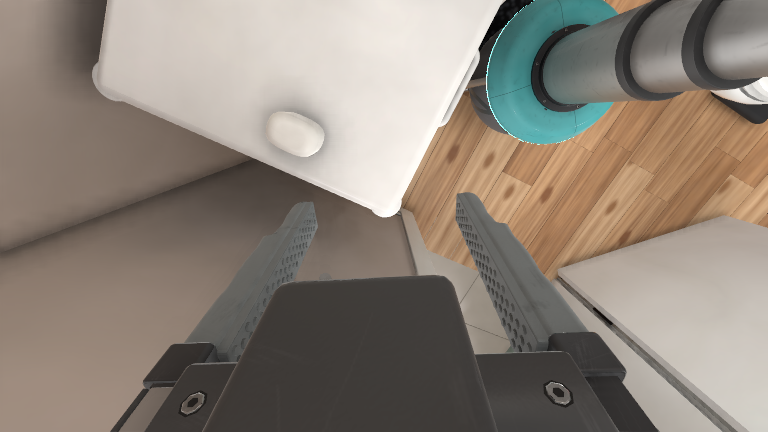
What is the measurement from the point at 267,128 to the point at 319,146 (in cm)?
5.4

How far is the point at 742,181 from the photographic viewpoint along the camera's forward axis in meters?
1.248

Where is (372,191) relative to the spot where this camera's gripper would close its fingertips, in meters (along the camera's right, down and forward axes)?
(-0.014, -0.026, 0.176)

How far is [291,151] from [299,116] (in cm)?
3.9

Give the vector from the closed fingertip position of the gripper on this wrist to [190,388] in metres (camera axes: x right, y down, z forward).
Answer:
(-0.039, 0.037, -0.111)

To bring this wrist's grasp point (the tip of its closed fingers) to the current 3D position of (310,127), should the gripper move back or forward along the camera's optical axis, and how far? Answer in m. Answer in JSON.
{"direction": "forward", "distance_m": 0.113}

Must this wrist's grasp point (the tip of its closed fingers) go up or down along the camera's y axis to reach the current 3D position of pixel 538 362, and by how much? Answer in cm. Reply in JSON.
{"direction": "down", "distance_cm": 3.2}

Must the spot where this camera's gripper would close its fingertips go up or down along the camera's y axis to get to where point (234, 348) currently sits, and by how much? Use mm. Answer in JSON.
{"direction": "down", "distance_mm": 40}

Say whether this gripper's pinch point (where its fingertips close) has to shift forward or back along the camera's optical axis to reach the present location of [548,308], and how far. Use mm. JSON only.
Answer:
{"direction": "back", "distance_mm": 86}

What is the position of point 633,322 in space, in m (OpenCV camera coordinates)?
(0.847, 0.362, 0.986)

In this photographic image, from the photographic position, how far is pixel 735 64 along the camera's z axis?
357 mm

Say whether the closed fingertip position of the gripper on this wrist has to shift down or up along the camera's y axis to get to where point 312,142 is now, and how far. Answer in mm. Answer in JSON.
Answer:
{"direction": "up", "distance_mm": 69}

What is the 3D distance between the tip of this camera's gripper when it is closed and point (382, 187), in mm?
177

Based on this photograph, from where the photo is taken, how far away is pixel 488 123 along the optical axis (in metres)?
0.952

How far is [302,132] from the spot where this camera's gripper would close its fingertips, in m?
0.155

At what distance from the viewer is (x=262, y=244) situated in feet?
0.414

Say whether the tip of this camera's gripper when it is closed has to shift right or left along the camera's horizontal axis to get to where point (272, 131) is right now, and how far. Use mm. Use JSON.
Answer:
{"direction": "left", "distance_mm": 107}

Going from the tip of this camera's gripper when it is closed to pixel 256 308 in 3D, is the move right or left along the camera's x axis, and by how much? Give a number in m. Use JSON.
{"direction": "left", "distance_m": 0.042}

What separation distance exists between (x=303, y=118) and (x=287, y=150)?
0.038 m

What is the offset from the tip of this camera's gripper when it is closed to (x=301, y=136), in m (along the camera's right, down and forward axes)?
(-0.080, -0.073, 0.111)
